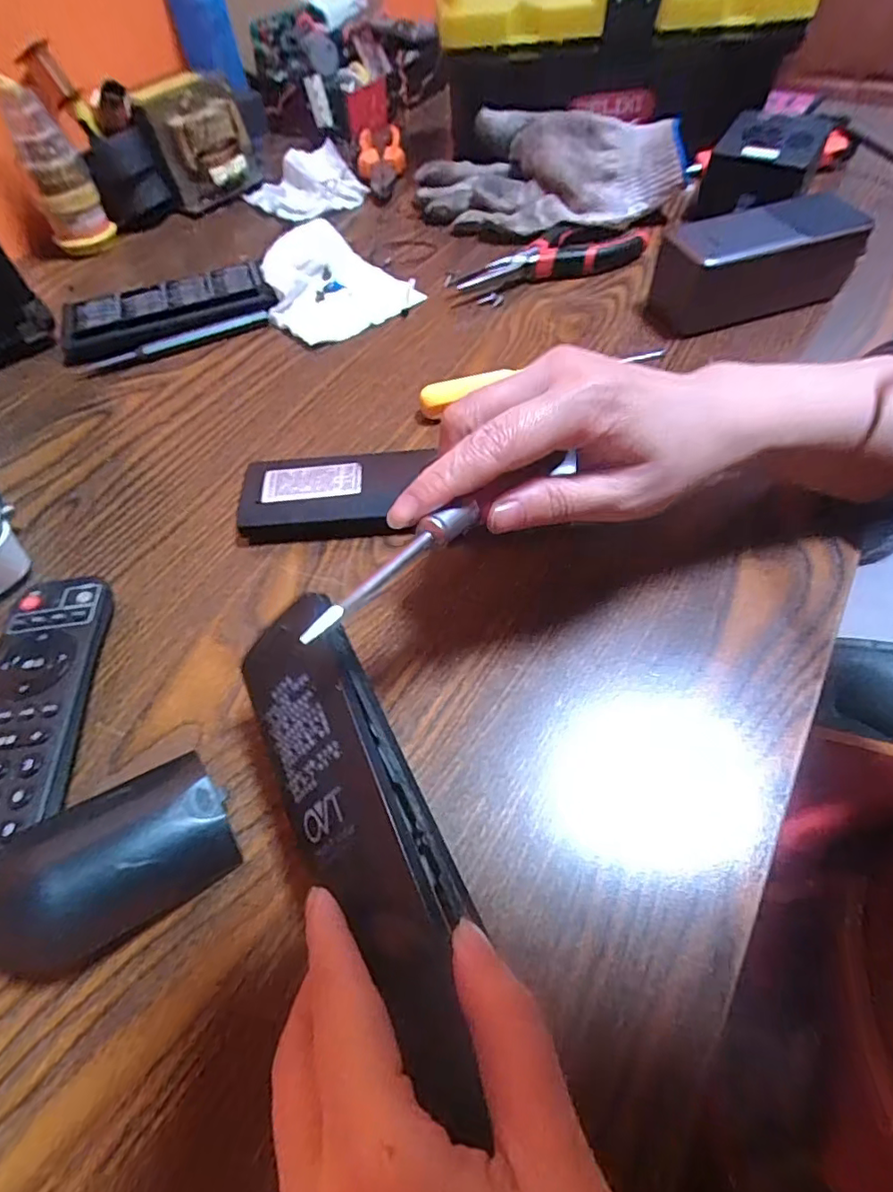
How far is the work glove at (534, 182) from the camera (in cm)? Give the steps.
Edges: (414, 173), (684, 182)
Actual size ≈ 24.1 cm
Size in the image = √((684 − 414)² + (182 − 173)²) = 270 px
Focal length ≈ 550 px
Distance from the camera = focal length × actual size / size in the image = 550 × 24.1 / 270 = 49.1 cm
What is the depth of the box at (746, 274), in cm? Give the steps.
Edges: (650, 289), (869, 238)
Actual size ≈ 16.0 cm
Size in the image = √((869 − 650)² + (289 − 238)²) = 225 px
Distance from the camera = focal length × actual size / size in the image = 550 × 16.0 / 225 = 39.1 cm
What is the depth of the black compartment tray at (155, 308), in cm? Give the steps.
Edges: (60, 342), (272, 290)
Actual size ≈ 16.1 cm
Size in the image = √((272 − 60)² + (342 − 290)²) = 218 px
Distance from the camera = focal length × actual size / size in the image = 550 × 16.1 / 218 = 40.6 cm
